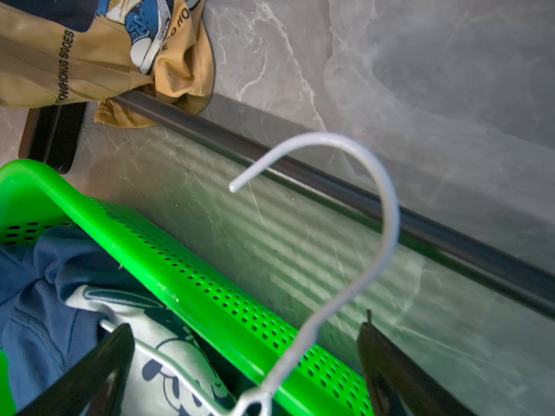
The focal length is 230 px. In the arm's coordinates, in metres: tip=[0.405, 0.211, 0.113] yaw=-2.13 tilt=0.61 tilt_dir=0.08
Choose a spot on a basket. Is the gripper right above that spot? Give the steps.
Basket: pixel (31, 201)
Spot straight below the gripper: (250, 330)
Gap right in the picture ≈ -0.202 m
Gap up in the picture ≈ 0.053 m
Picture right, in the arm's axes = (cos(yaw), sin(yaw)) = (cos(-2.13), sin(-2.13)) = (-0.531, -0.848)
Picture up, in the arm's axes = (-sin(yaw), cos(yaw)) = (0.848, -0.531)
Move = gap right × picture right + gap up × picture up = -0.202 × (-0.531, -0.848) + 0.053 × (0.848, -0.531) = (0.152, 0.143) m
Goal = tip + move = (0.405, 0.211) + (0.152, 0.143) = (0.557, 0.354) m
Distance to move = √(0.152² + 0.143²) = 0.209 m
Lined up (within 0.02 m)? 0.209 ≥ 0.02, so no
